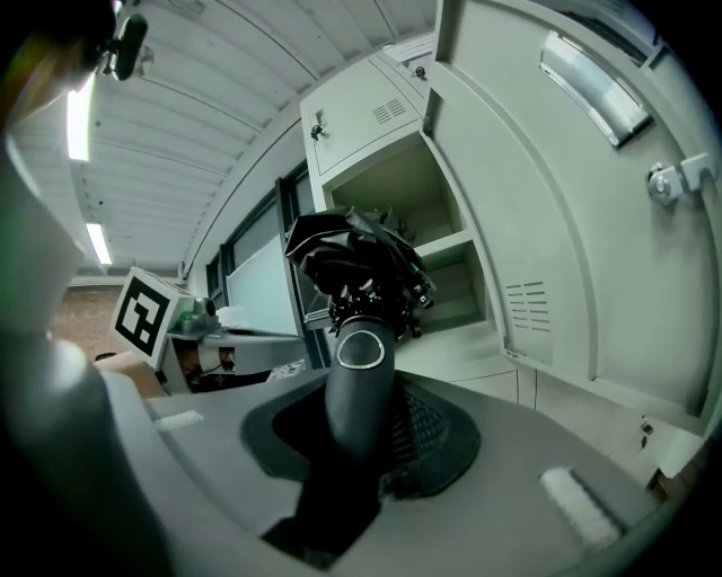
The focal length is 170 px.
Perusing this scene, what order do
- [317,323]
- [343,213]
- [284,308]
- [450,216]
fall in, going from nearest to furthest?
[343,213] → [450,216] → [317,323] → [284,308]

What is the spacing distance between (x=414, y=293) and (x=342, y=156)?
0.377m

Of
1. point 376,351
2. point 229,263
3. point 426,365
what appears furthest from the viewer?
point 229,263

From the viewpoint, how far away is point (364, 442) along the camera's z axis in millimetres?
63

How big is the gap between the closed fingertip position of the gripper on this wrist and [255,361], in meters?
0.096

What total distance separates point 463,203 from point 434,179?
0.306 metres

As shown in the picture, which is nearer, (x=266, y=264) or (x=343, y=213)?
(x=343, y=213)

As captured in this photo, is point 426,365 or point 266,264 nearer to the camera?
point 426,365

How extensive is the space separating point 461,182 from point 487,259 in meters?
0.131

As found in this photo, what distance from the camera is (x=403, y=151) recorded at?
29.4 cm

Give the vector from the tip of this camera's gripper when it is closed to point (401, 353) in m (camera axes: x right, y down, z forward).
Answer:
(0.094, 0.102, 0.267)

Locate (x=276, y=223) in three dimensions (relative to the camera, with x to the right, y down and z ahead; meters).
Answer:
(-0.931, -0.678, 1.663)

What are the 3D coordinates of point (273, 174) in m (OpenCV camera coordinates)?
(-0.947, -1.188, 1.486)

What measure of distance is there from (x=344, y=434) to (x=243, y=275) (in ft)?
8.266

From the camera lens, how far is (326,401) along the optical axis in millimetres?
78

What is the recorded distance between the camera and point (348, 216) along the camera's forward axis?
11.7 cm

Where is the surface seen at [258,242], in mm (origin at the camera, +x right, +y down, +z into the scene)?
(-1276, -533, 1861)

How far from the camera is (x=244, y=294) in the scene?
6.518ft

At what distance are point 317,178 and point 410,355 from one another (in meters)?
0.461

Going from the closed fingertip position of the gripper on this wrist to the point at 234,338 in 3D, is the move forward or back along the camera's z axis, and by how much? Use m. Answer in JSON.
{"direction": "forward", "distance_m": 0.026}

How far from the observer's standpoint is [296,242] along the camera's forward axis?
0.118m

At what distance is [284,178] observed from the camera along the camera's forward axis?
1.572m

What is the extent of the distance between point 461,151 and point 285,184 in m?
1.920

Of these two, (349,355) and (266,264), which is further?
(266,264)

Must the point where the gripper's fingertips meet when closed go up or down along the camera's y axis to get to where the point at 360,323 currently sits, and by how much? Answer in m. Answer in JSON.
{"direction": "up", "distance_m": 0.031}

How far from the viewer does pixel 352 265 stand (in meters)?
0.108

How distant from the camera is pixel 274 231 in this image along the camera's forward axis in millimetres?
1682
